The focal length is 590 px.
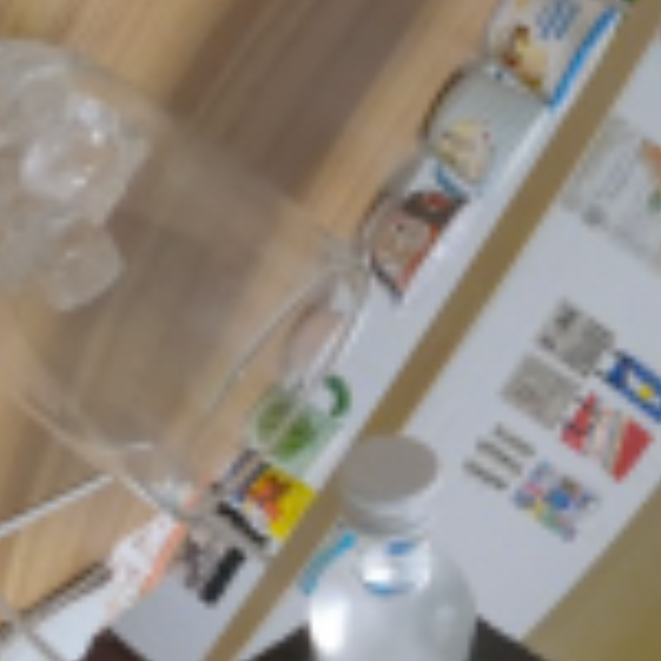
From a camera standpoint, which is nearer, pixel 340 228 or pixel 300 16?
pixel 300 16

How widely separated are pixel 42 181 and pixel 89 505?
0.375 m

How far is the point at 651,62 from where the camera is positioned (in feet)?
5.496

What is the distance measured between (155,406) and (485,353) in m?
1.960

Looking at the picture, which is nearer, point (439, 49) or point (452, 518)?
point (439, 49)

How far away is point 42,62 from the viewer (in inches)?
4.14

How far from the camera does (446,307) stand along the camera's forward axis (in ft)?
0.536

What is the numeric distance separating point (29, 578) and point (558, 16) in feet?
2.203

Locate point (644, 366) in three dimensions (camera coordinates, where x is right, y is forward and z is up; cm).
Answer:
(108.2, 179.0, -12.2)

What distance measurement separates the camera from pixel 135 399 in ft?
0.274

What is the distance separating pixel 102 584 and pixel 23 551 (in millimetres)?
147

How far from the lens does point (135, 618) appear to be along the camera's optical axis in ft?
8.557

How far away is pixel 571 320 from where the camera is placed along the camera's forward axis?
6.092 ft

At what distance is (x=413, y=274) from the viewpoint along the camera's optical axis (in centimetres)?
54.7

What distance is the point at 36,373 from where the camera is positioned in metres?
0.091

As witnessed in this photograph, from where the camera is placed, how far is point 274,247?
0.297 ft

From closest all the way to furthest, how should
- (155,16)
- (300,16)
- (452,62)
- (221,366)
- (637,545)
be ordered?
(221,366) → (155,16) → (300,16) → (637,545) → (452,62)

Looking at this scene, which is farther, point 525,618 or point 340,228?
point 525,618

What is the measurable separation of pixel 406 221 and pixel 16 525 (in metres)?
0.428

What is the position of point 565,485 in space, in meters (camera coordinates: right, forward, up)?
(0.839, 1.909, -0.561)

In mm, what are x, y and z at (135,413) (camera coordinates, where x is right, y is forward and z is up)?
(-30, 84, -12)

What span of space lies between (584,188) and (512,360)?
1.854 m

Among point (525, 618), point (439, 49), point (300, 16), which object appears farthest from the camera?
point (525, 618)
